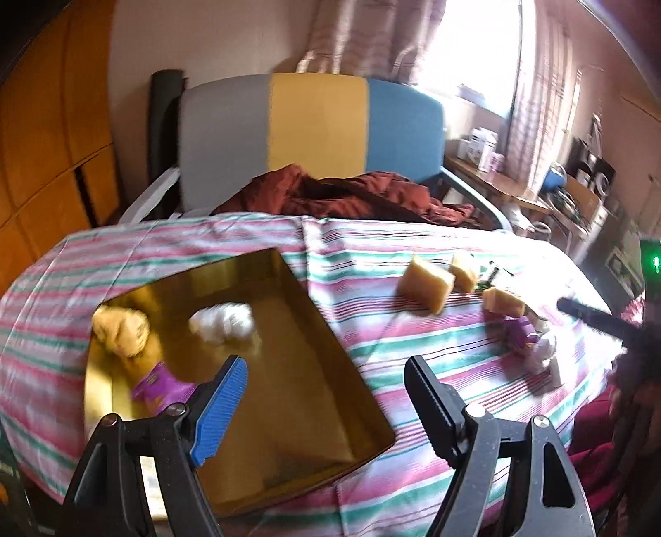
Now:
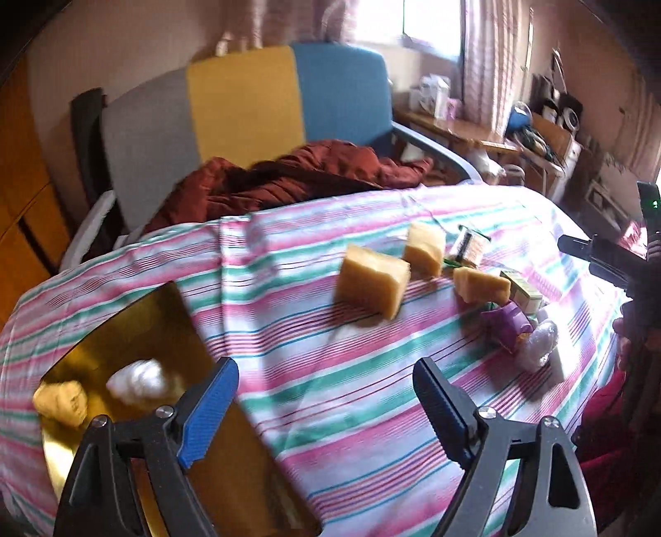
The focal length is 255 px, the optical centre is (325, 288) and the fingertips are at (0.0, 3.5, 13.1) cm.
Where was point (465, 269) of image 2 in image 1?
[494, 288]
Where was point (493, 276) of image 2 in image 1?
[512, 296]
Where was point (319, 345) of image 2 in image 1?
[384, 321]
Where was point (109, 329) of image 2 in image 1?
[185, 279]
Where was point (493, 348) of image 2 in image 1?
[507, 350]
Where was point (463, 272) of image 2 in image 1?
[492, 290]
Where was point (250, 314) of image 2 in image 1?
[329, 292]
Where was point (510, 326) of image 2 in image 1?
[521, 331]
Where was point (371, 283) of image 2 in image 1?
[427, 283]
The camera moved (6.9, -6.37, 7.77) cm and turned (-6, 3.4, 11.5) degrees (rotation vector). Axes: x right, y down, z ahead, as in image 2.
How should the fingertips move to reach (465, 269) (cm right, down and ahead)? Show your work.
Same point in image 1: (494, 288)
Lens distortion: too large to triangulate
Estimated depth ≈ 26.4 cm
Right of the camera ≈ 16.4 cm
Down from the camera ≈ -2.2 cm
From the fingertips = (right, down, depth) - fingertips = (16.4, -2.2, 26.4) - (0.0, 3.5, 13.1) = (16.4, -5.7, 13.3) cm
Between the fingers? no
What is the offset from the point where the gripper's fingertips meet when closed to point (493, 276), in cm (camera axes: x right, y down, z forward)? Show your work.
Same point in image 1: (512, 296)
Lens distortion: too large to triangulate
Estimated depth ≈ 24.6 cm
Right of the camera ≈ 19.3 cm
Down from the camera ≈ -1.3 cm
From the fingertips = (right, down, depth) - fingertips = (19.3, -1.3, 24.6) - (0.0, 3.5, 13.1) = (19.3, -4.8, 11.5) cm
Between the fingers? no
